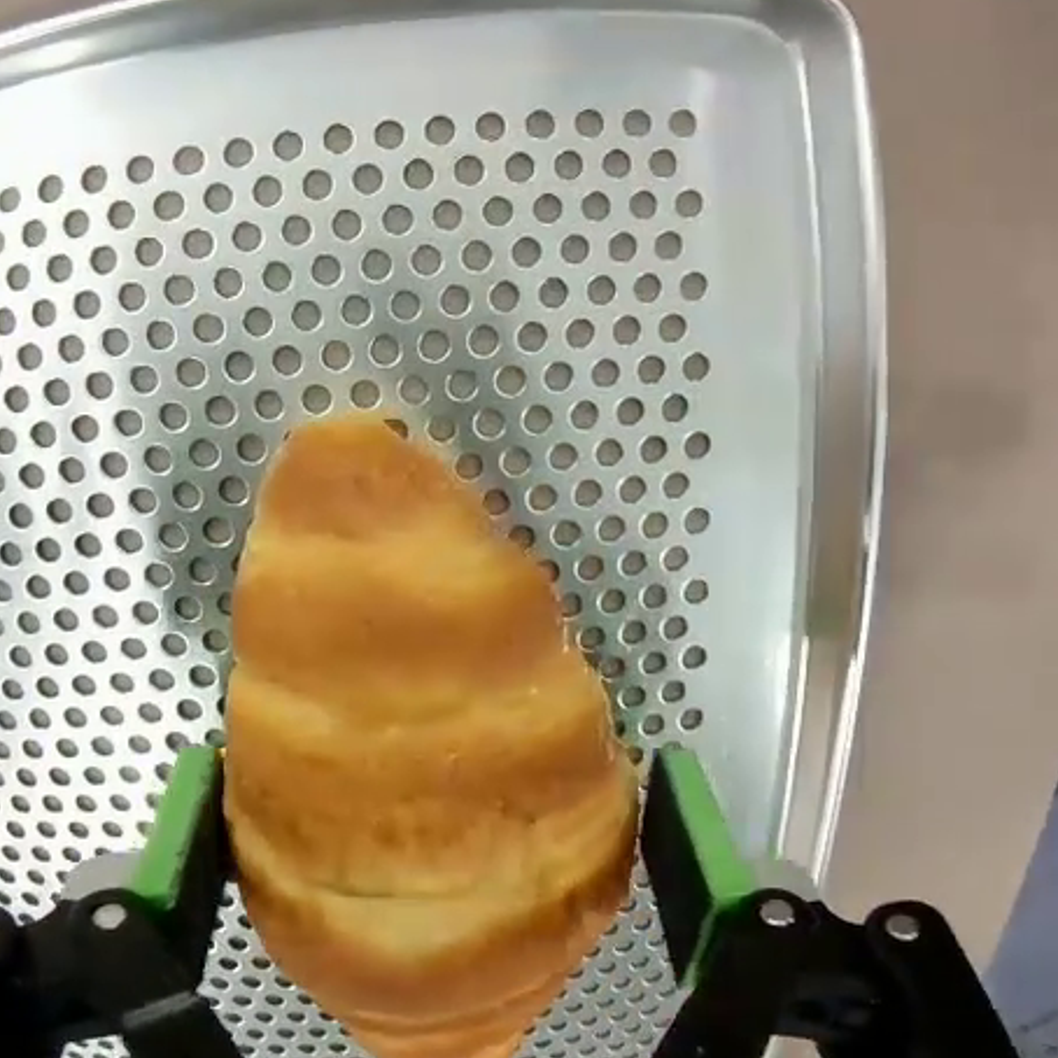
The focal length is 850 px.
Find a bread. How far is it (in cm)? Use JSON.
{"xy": [429, 781], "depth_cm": 10.7}
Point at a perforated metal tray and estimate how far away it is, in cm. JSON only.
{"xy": [22, 297], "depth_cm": 12.9}
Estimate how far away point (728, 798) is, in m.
0.169
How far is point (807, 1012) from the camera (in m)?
0.084
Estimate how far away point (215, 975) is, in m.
0.179
